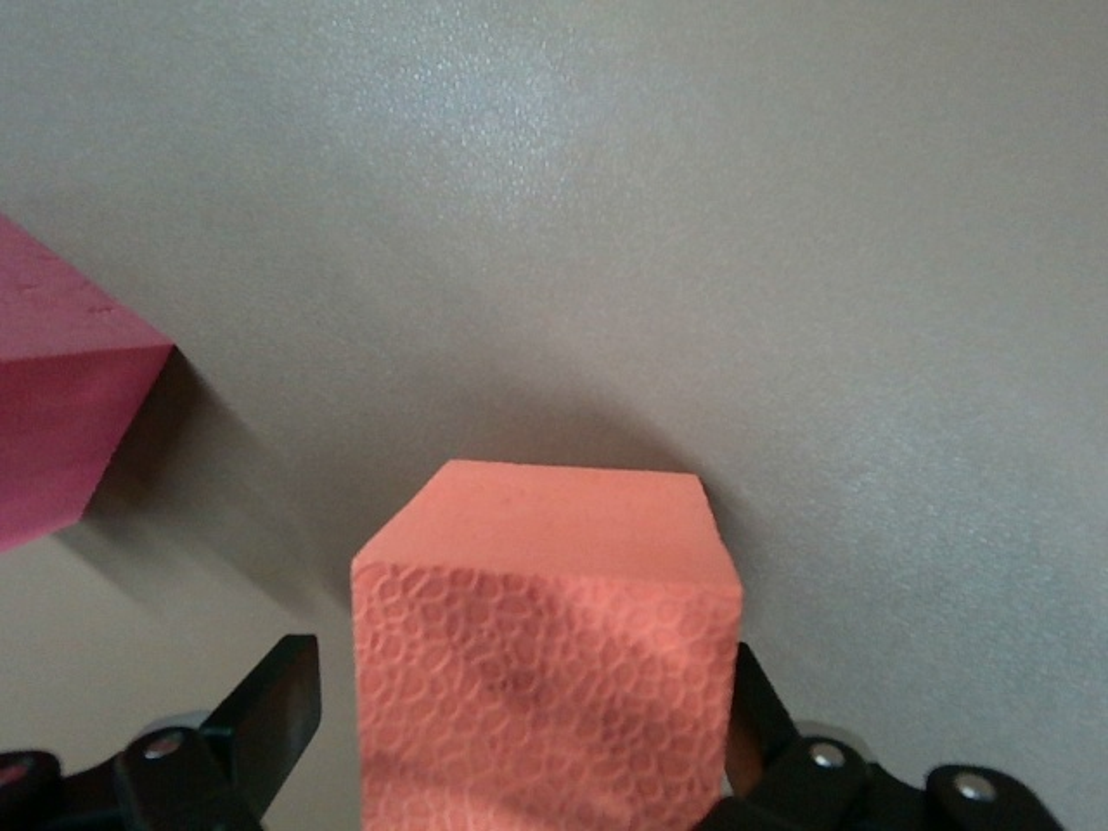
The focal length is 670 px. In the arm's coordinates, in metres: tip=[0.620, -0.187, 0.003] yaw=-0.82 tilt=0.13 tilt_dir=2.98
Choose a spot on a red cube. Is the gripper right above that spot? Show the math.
Red cube: at (61, 409)
Spot straight below the gripper: (522, 660)
Error right in the picture ~ -0.096 m
Error up in the picture ~ 0.070 m
Picture right, in the arm's axes = (cos(yaw), sin(yaw)) = (cos(-0.82), sin(-0.82)) = (0.682, -0.731)
Picture up, in the arm's axes = (-sin(yaw), cos(yaw)) = (0.731, 0.682)
Move = error right * picture right + error up * picture up = -0.096 * (0.682, -0.731) + 0.070 * (0.731, 0.682) = (-0.014, 0.118) m
Target = tip + move = (0.620, -0.187) + (-0.014, 0.118) = (0.606, -0.069) m
Length of the move = sqrt((-0.014)**2 + 0.118**2) = 0.119 m
Lined up (within 0.02 m)? 0.119 >= 0.02, so no
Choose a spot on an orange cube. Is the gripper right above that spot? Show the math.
Orange cube: at (546, 650)
Spot straight below the gripper: (522, 660)
Error right in the picture ~ 0.014 m
Error up in the picture ~ 0.037 m
Picture right, in the arm's axes = (cos(yaw), sin(yaw)) = (cos(-0.82), sin(-0.82)) = (0.682, -0.731)
Picture up, in the arm's axes = (-sin(yaw), cos(yaw)) = (0.731, 0.682)
Move = error right * picture right + error up * picture up = 0.014 * (0.682, -0.731) + 0.037 * (0.731, 0.682) = (0.037, 0.015) m
Target = tip + move = (0.620, -0.187) + (0.037, 0.015) = (0.657, -0.172) m
Length of the move = sqrt(0.037**2 + 0.015**2) = 0.040 m
Lined up (within 0.02 m)? 0.040 >= 0.02, so no
